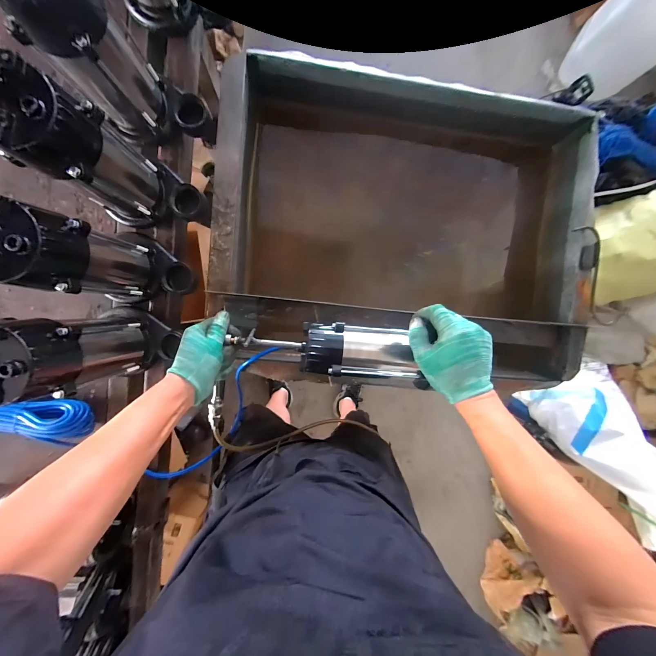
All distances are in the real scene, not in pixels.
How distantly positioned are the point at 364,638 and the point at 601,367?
1.474 metres

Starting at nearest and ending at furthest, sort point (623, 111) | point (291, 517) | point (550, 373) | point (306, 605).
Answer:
point (306, 605) → point (291, 517) → point (550, 373) → point (623, 111)

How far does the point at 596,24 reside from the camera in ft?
3.617

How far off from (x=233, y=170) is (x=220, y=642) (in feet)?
1.943

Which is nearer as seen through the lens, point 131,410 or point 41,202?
point 131,410

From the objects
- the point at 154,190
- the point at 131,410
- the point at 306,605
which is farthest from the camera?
the point at 154,190

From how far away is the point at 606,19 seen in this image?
106.2 centimetres

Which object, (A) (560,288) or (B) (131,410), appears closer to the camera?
(B) (131,410)

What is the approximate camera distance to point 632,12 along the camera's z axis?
39.61 inches

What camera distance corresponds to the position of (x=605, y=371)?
1.148 meters

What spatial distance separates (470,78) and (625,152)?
664 millimetres

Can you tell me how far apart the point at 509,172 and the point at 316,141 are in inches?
19.86

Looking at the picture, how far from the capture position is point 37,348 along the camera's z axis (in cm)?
30.8

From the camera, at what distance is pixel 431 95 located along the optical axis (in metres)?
0.544

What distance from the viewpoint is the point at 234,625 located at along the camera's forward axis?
176mm

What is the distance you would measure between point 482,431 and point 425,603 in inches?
7.41

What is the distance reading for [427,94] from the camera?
0.544 m

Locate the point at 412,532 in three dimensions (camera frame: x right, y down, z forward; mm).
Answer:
(101, 243, 334)

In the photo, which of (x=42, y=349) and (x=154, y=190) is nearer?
(x=42, y=349)

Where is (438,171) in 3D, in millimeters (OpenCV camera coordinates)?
(256, -363, 654)

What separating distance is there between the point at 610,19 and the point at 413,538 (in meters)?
1.840

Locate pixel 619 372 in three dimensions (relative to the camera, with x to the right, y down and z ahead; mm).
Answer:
(1306, 200, 1259)

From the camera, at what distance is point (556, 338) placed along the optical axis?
22.59 inches
